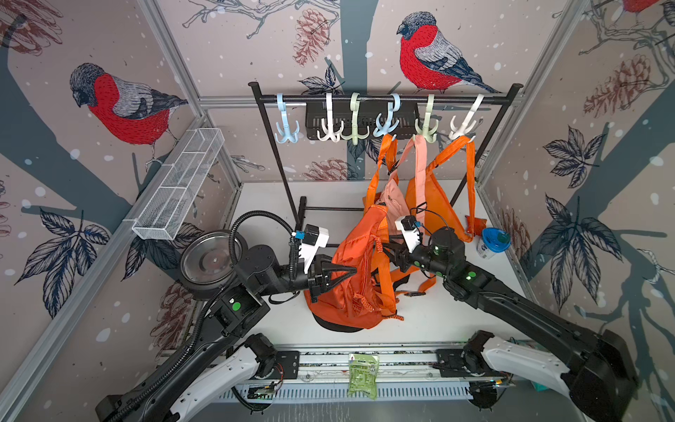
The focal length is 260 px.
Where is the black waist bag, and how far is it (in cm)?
(335, 326), 79.9 cm
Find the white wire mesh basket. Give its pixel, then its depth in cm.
(177, 180), 79.8 cm
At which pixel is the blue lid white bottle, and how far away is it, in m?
(494, 240), 0.912 m
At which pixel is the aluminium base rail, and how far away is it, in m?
(395, 375), 0.732 m
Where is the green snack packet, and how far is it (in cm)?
(364, 370), 72.6 cm
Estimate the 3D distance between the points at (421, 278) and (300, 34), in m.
0.913
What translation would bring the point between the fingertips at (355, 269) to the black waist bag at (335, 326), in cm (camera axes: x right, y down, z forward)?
-5.3, 24.3, 24.8
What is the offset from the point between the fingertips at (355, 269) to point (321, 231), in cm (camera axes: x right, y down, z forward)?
-6.8, -8.7, -5.0
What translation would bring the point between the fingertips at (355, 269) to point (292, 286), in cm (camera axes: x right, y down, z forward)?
-12.8, 2.5, -3.7
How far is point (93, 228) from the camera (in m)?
0.581
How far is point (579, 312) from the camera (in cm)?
72.5
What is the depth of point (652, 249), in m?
0.541
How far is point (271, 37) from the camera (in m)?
0.819
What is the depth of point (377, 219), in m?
0.540
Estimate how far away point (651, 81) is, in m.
0.527
